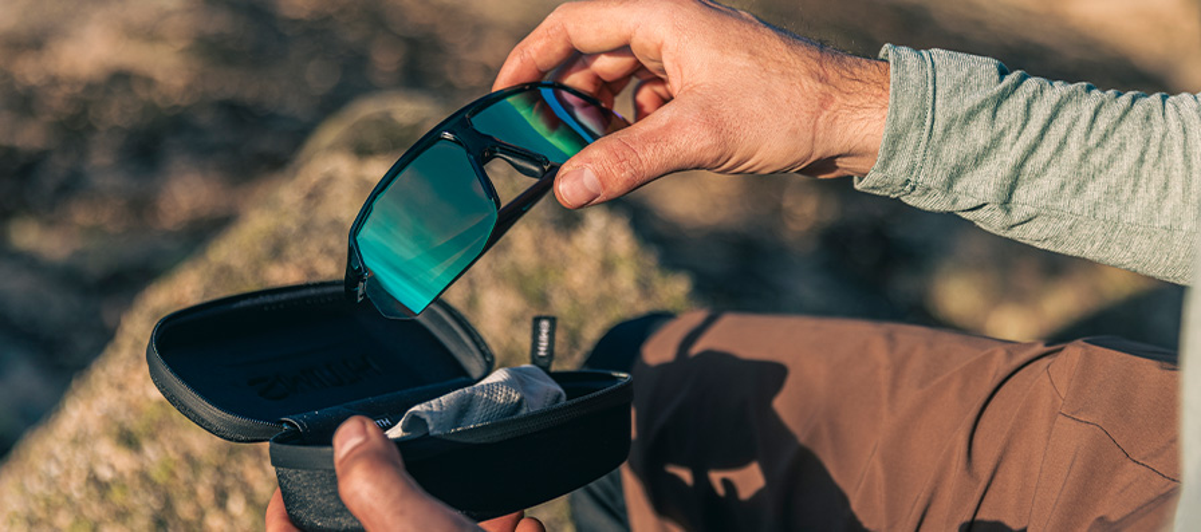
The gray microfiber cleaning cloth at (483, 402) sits 16.9 in from the camera.
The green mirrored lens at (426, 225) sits 18.5 in from the camera.
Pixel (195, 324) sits 18.4 in from the camera.
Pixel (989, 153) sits 17.8 in from the camera.
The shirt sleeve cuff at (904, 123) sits 18.1 in from the camera.
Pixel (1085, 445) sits 16.0 in from the camera.
